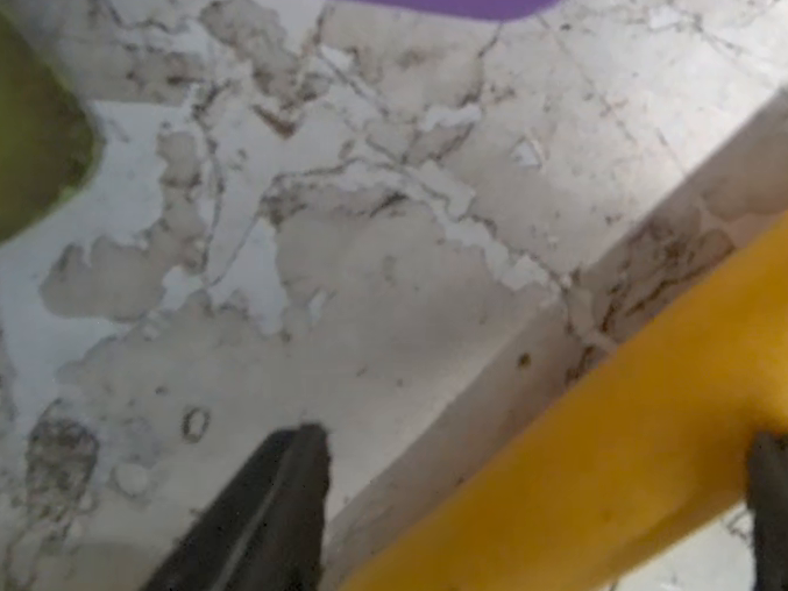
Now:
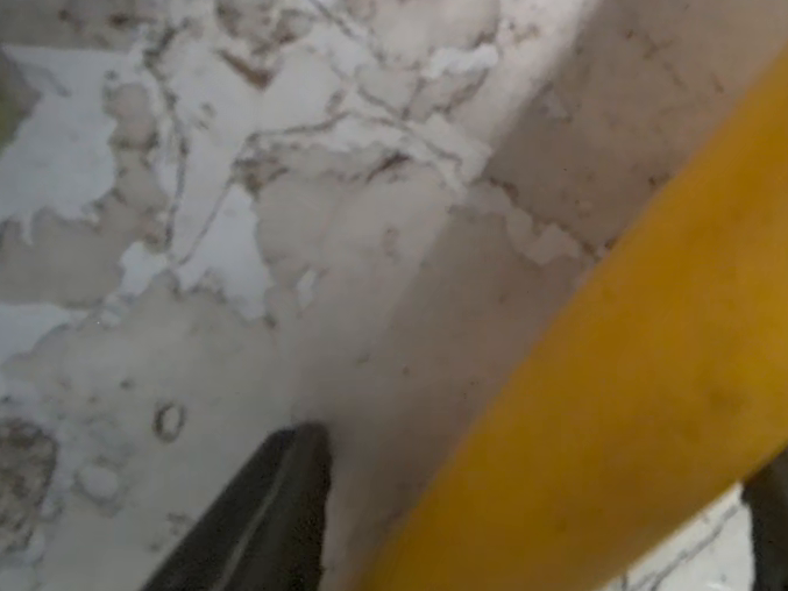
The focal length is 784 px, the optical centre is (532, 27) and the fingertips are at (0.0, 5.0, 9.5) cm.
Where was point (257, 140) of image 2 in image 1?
[281, 180]
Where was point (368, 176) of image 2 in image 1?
[372, 212]
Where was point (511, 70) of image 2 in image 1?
[491, 124]
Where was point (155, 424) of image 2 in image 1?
[183, 426]
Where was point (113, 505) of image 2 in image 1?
[142, 499]
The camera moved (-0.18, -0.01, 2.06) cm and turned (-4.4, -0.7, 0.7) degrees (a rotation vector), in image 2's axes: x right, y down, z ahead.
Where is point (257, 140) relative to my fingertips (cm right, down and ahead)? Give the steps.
Match in image 1: (281, 180)
Lens distortion: small
Without the rotation = (281, 180) rotated by (4.4, 0.7, -0.7) degrees = (296, 121)
Shift in x = 296 − 257 = 39 px
Pixels from centre = 296 − 532 = -236 px
Depth = (focal length × move right − pixels from centre × move ahead) ÷ shift = (784 × (-0.18) − (-236) × 2.06) ÷ 39 = (-141.12 − (-486.16)) ÷ 39 = 345.04 ÷ 39 = 8.8 cm
Right of the camera = (x − centre x) × depth ÷ focal length = (257 − 532) × 8.8 ÷ 784 = -3.1 cm
Down from the camera = (y − centre y) × depth ÷ focal length = (140 − 27) × 8.8 ÷ 784 = 1.3 cm
Offset = (right, down, depth) − fingertips = (-3.1, 1.3, 8.8) − (0.0, 5.0, 9.5) = (-3.1, -3.7, -0.7) cm
Between the fingers? no
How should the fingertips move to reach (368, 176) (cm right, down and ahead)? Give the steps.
Match in image 1: (372, 212)
Lens distortion: small, but non-square pixels can throw off triangulation
Depth ≈ 9.0 cm
Right of the camera = (x − centre x) × depth ÷ focal length = (368 − 532) × 9.0 ÷ 784 = -1.9 cm
Down from the camera = (y − centre y) × depth ÷ focal length = (176 − 27) × 9.0 ÷ 784 = 1.7 cm
Offset = (right, down, depth) − fingertips = (-1.9, 1.7, 9.0) − (0.0, 5.0, 9.5) = (-1.9, -3.3, -0.5) cm
Between the fingers? no
